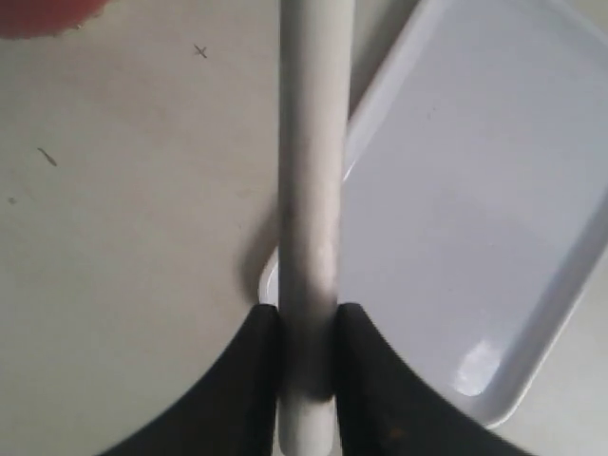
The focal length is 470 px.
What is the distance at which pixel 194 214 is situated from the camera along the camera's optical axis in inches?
11.34

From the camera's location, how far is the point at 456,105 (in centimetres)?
30.5

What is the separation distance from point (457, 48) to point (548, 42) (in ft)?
0.192

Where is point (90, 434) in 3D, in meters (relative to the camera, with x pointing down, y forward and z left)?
(0.140, 0.292, 0.131)

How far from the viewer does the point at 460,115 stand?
30.6 cm

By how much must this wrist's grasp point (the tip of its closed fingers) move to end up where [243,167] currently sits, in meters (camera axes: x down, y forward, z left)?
(-0.059, 0.170, 0.038)

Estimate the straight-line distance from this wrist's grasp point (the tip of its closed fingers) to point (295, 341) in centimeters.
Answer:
1.4

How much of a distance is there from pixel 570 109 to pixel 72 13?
1.030ft

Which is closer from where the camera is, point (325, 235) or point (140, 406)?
point (325, 235)

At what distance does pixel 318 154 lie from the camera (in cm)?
9.6

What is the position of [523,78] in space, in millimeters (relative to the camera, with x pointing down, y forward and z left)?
(-85, 308, -144)

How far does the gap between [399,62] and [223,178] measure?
0.131m

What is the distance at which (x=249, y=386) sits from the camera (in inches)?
3.12

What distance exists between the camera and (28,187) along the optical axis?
273 millimetres

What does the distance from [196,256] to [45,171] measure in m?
0.099

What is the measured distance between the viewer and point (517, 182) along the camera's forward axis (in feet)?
1.029

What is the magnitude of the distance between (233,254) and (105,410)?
124mm

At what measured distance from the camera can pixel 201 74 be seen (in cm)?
28.1

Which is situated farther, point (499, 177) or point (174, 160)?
point (499, 177)

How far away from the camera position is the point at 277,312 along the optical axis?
4.32 inches

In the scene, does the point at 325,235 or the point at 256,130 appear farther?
the point at 256,130

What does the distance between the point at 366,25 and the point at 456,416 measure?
265 millimetres

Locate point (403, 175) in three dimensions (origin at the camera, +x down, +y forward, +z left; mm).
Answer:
(-22, 305, -65)

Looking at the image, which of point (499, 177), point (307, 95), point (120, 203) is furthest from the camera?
point (499, 177)

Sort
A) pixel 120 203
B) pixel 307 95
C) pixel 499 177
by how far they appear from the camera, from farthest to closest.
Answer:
pixel 499 177 → pixel 120 203 → pixel 307 95

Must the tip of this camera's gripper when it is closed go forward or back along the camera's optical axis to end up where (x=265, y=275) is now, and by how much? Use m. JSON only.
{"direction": "forward", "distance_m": 0.169}

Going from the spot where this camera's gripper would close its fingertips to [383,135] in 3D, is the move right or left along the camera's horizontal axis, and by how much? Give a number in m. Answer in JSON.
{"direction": "right", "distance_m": 0.050}
